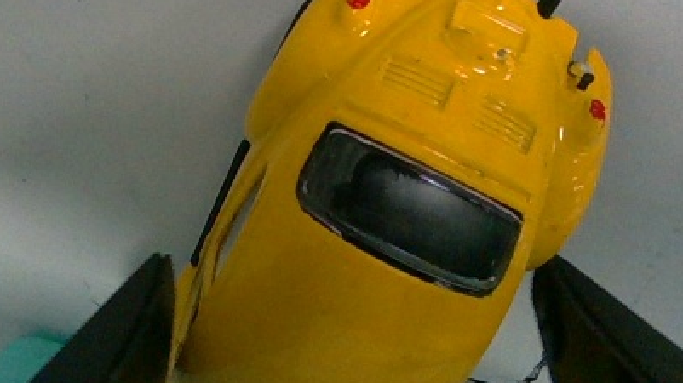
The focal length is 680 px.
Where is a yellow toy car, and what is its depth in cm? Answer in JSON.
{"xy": [334, 368], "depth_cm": 8.8}
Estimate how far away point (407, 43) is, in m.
0.084
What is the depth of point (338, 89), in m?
0.085
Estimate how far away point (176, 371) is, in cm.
9.8
